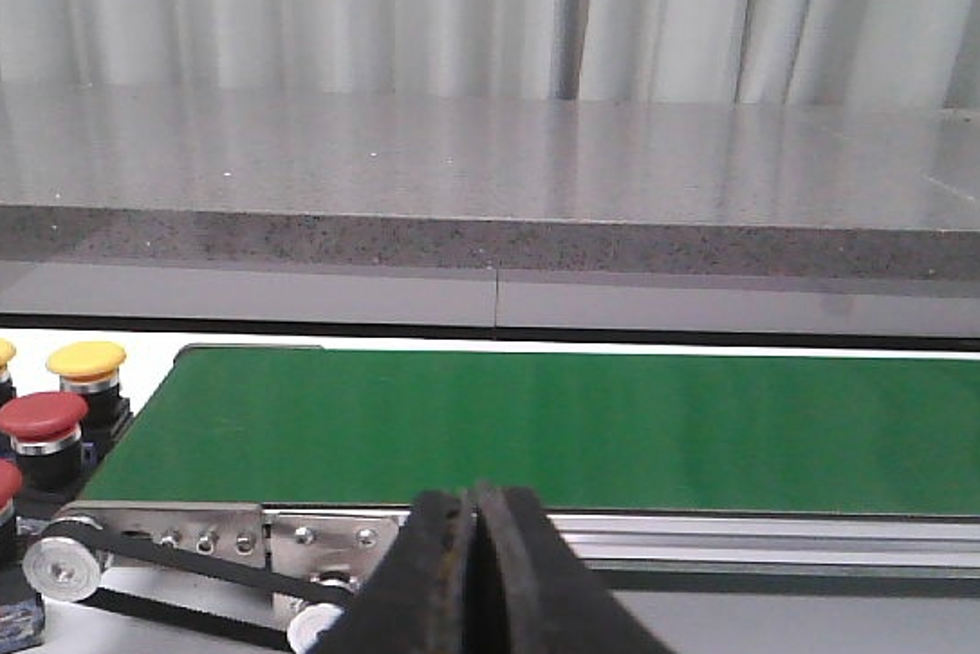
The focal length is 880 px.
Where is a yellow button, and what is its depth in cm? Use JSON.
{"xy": [80, 362], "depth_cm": 45.0}
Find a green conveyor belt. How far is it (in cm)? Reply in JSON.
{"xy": [253, 425], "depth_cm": 40.2}
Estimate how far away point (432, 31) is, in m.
1.122
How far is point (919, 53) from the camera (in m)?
1.184
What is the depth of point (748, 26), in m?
1.142
